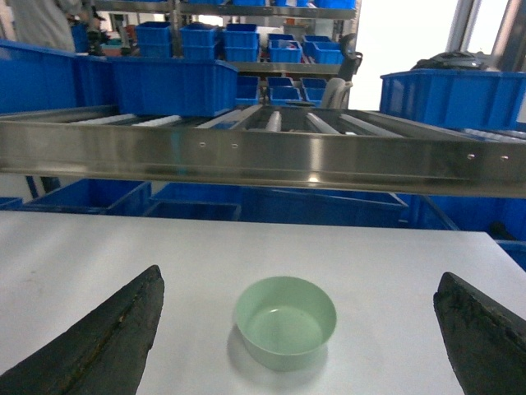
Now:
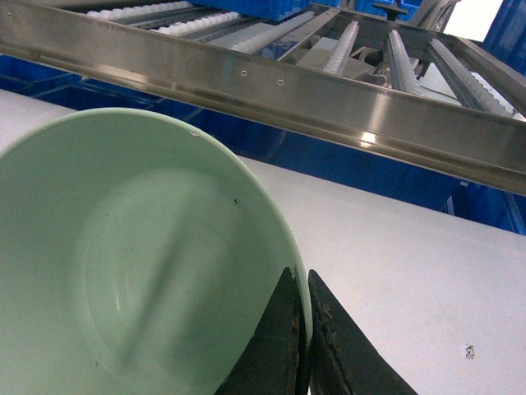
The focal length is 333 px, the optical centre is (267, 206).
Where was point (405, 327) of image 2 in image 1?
[398, 319]
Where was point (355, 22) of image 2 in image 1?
[276, 112]
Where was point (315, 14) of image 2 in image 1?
[242, 109]
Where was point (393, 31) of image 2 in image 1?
[309, 113]
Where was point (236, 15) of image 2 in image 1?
[177, 117]
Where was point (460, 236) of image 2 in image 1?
[415, 242]
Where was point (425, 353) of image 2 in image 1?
[422, 334]
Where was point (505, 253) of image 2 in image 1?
[455, 247]
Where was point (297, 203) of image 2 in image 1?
[270, 246]
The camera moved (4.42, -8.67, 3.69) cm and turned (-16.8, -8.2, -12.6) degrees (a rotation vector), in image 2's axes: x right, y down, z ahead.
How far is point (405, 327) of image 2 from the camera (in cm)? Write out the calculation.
In image 1: (398, 319)
Lens distortion: small
Without the rotation = (398, 319) rotated by (16.8, 8.2, 12.6) degrees = (428, 252)
Disparity in y = 252 - 327 = -75 px
Pixels from centre = 252 - 206 = 46 px
Depth = (focal length × move down - pixels from centre × move ahead) / disparity = (333 × (-8.67) - 46 × 3.69) / (-75) = (-2887.11 - 169.74) / (-75) = -3056.85 / (-75) = 40.8 cm
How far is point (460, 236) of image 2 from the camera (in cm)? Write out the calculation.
In image 1: (415, 242)
Lens distortion: small
Without the rotation = (415, 242) rotated by (16.8, 8.2, 12.6) degrees = (474, 183)
Disparity in y = 183 - 236 = -53 px
Pixels from centre = 183 - 206 = -23 px
Depth = (focal length × move down - pixels from centre × move ahead) / disparity = (333 × (-8.67) - (-23) × 3.69) / (-53) = (-2887.11 - (-84.87)) / (-53) = -2802.24 / (-53) = 52.9 cm
